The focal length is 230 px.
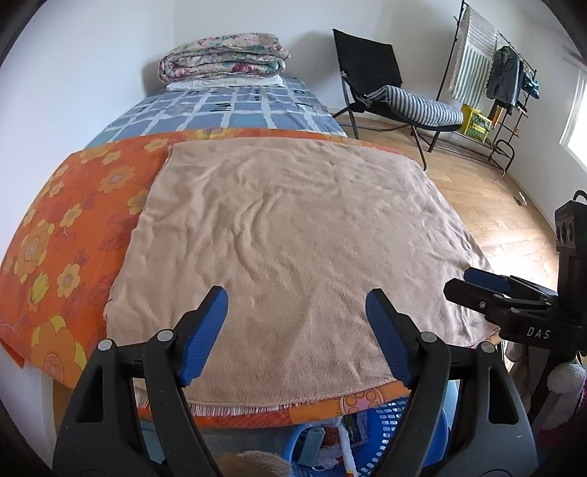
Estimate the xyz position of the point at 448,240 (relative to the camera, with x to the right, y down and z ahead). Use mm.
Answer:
(309, 17, 376)

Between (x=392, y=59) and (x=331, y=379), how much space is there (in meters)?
1.924

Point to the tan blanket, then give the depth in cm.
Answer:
[293,235], 32.1 cm

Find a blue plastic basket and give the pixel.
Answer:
(381, 433)

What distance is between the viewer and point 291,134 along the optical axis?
58.0cm

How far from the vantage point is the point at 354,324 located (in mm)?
244

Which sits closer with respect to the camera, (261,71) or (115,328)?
(115,328)

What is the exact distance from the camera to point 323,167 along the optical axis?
1.484 feet

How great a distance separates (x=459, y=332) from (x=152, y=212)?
1.682 feet

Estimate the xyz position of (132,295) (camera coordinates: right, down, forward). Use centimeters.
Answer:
(-20.2, 7.9, 22.1)

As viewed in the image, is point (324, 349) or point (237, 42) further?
point (237, 42)

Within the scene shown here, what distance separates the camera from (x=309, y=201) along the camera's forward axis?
374 mm

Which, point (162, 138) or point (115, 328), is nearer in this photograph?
point (115, 328)

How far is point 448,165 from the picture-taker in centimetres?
145.0

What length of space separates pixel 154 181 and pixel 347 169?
0.394 meters

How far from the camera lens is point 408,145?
152.6cm

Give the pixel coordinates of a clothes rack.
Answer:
(449,57)

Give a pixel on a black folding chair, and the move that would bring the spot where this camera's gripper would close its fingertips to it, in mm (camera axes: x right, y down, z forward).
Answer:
[385,81], offset (641, -1100, 1114)

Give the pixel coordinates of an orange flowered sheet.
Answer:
(70,227)

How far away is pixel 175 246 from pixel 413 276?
34.4cm

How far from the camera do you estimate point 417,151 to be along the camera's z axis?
4.864ft

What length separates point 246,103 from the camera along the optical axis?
0.815m
